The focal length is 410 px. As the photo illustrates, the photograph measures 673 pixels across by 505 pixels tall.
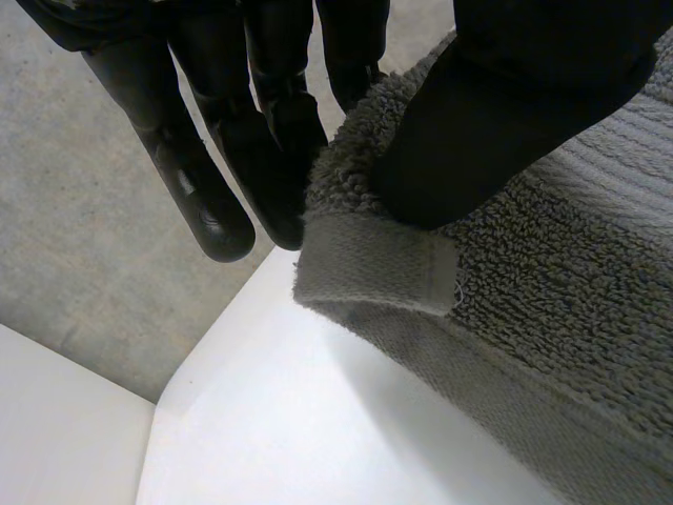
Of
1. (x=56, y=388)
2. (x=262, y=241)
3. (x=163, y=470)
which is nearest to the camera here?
(x=163, y=470)

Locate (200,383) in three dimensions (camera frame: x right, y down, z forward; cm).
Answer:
(-15.4, 14.3, 46.1)

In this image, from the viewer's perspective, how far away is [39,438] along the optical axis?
1.265ft

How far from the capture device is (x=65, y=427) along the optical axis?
417mm

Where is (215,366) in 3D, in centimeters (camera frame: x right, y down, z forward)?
(-13.7, 12.4, 46.0)

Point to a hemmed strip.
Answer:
(372, 262)

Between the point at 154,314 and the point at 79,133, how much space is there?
0.237 metres

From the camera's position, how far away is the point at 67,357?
0.523 metres

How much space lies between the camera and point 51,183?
47.9cm

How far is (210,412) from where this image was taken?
1.276ft

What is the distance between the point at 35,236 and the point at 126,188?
0.118 meters

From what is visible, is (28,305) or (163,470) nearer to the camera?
(163,470)

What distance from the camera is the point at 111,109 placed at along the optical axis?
48.1 centimetres

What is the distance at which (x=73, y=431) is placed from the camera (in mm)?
418

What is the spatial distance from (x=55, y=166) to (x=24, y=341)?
20.9 cm

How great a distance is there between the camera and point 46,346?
513mm

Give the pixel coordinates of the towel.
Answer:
[547, 316]

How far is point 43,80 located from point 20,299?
25.8 cm

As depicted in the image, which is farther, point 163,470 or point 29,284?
point 29,284
